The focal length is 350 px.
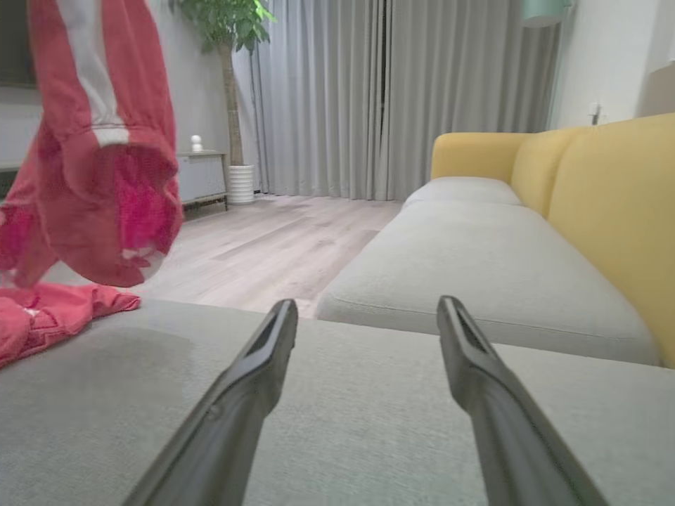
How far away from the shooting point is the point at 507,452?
5.6cm

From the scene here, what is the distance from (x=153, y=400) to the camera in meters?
0.294

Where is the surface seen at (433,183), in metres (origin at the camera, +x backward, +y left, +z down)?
(-2.195, -0.608, -0.437)

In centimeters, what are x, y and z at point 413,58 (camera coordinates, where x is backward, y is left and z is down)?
(-336.8, -72.0, -184.0)

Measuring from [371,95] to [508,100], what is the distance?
1.298m

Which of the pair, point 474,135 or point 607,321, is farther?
point 474,135

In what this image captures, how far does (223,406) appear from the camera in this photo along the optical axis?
0.073 metres

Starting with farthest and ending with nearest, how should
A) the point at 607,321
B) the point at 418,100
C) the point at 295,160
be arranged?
the point at 295,160
the point at 418,100
the point at 607,321

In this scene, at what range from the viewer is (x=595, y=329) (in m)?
0.485

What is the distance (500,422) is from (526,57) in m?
3.834

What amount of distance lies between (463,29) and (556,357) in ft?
11.919

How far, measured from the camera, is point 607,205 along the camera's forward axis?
0.808m

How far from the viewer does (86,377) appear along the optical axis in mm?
330

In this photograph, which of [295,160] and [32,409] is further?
[295,160]

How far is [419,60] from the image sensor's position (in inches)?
131.89

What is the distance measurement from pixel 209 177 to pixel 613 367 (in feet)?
9.840

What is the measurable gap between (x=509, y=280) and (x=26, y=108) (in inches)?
103.27

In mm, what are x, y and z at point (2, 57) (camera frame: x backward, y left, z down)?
(-1833, 1685, -987)

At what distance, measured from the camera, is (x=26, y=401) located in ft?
0.978

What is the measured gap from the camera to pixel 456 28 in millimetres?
3177

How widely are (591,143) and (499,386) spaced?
4.210ft

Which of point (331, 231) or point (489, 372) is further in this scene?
point (331, 231)

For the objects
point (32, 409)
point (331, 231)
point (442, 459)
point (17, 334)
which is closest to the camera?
point (442, 459)
